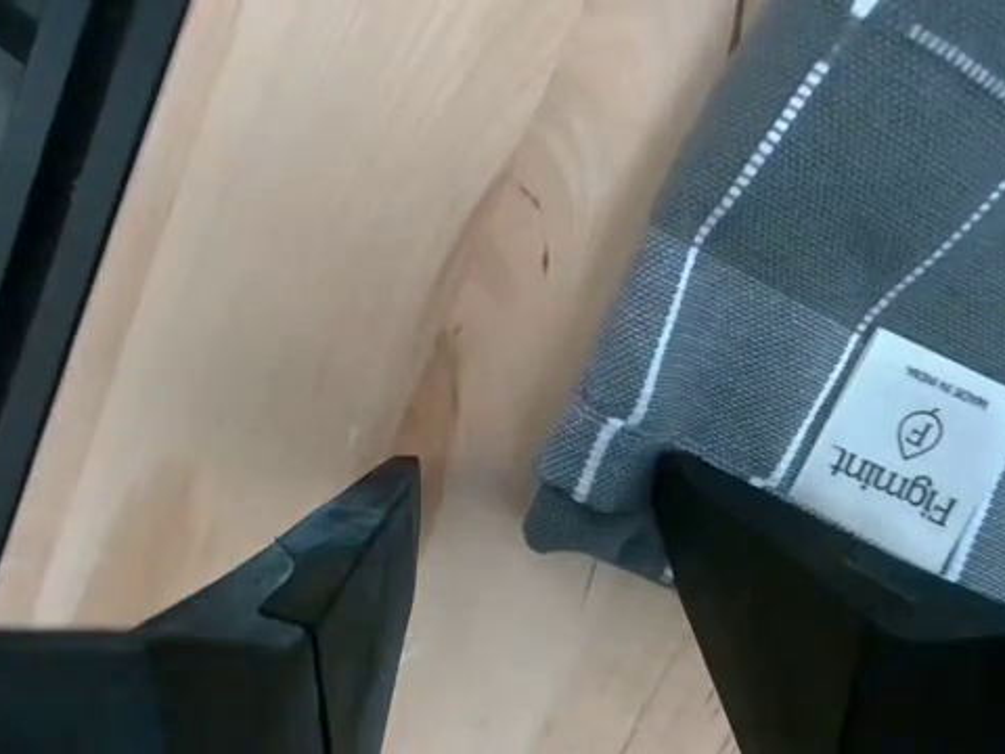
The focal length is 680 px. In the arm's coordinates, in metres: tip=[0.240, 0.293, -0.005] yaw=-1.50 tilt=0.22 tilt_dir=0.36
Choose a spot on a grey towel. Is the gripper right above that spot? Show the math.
Grey towel: pixel (905, 195)
Spot straight below the gripper: (543, 489)
Offset right in the picture ~ 0.049 m
Offset up in the picture ~ 0.046 m
Picture right, in the arm's axes = (cos(yaw), sin(yaw)) = (cos(-1.50), sin(-1.50)) = (0.071, -0.997)
Picture up, in the arm's axes = (-sin(yaw), cos(yaw)) = (0.997, 0.071)
Move = offset right * picture right + offset up * picture up = 0.049 * (0.071, -0.997) + 0.046 * (0.997, 0.071) = (0.049, -0.046) m
Goal = tip + move = (0.240, 0.293) + (0.049, -0.046) = (0.289, 0.247) m
Distance to move = sqrt(0.049**2 + (-0.046)**2) = 0.067 m
Lined up (within 0.02 m)? 0.067 >= 0.02, so no
